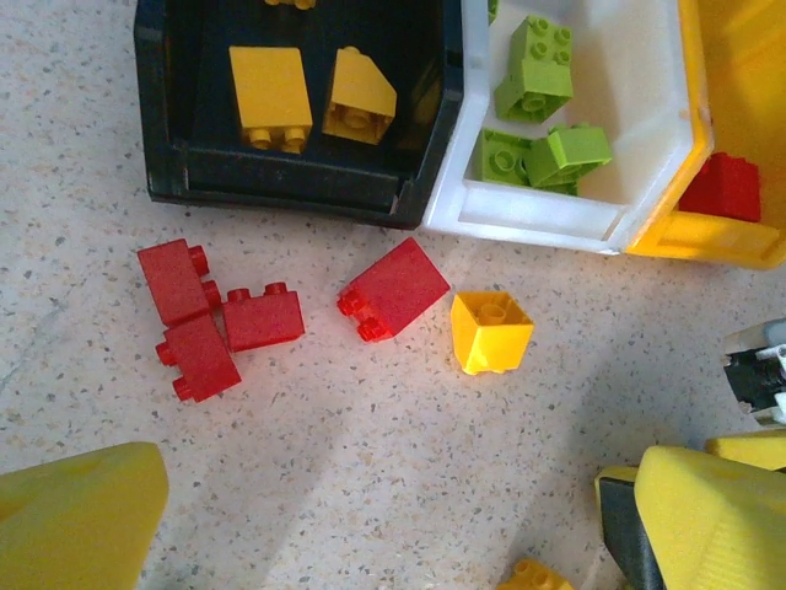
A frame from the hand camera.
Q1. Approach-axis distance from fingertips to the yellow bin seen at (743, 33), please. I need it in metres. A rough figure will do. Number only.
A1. 0.30

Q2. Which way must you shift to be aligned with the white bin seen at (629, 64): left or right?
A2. right

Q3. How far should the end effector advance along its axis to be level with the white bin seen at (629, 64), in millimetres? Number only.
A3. 220

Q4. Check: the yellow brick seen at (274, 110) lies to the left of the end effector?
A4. yes

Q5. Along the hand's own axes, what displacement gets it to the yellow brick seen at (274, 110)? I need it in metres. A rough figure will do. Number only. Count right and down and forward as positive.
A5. (-0.06, -0.05, 0.16)

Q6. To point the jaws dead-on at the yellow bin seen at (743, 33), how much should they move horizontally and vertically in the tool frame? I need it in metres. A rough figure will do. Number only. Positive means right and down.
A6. (0.23, -0.08)

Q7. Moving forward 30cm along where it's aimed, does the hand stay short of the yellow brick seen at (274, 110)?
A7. no

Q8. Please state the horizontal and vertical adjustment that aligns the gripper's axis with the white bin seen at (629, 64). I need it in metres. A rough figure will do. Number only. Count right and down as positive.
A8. (0.12, -0.07)

